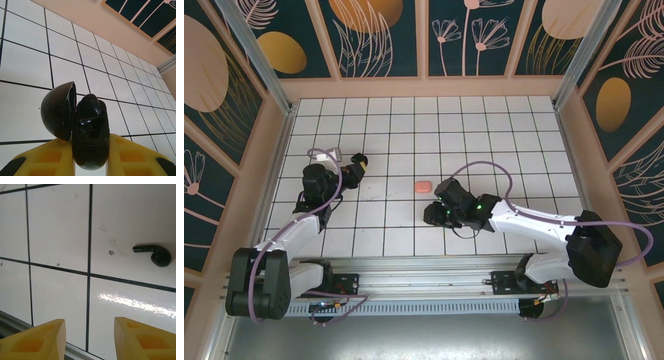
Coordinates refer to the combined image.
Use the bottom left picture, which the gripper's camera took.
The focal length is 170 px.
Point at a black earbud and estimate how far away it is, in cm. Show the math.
Position in the image: (154, 253)
Opposite edges: (141, 244), (170, 262)
Apparent size = sqrt((170 - 141)^2 + (262 - 244)^2) = 34 px
Physical size: about 2.9 cm
Distance from the camera = focal length * physical size / apparent size = 170 * 2.9 / 34 = 14.5 cm
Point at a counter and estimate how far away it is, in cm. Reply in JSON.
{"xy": [55, 224], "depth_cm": 20.3}
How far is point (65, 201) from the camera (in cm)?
19.0
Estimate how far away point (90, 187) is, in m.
0.170
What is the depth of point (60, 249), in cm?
20.6
